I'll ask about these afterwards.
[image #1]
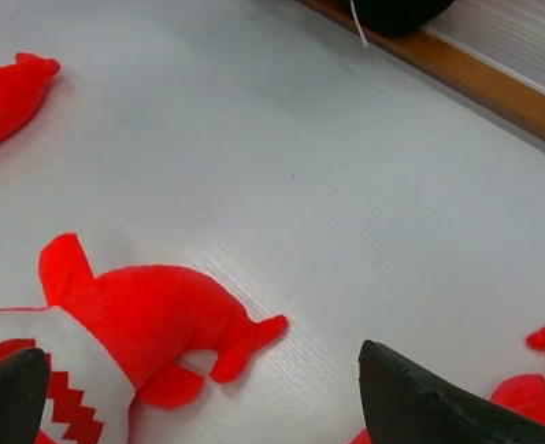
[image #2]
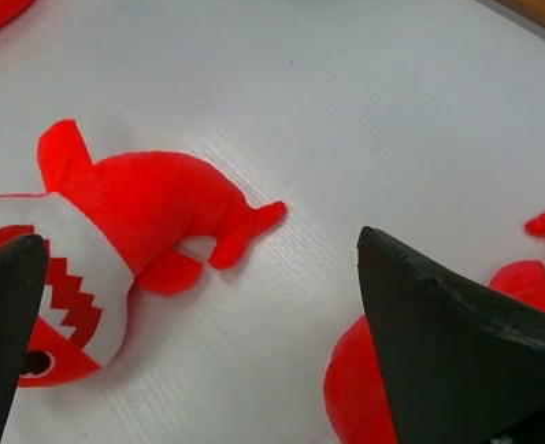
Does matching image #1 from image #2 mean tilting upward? yes
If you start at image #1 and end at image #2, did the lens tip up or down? down
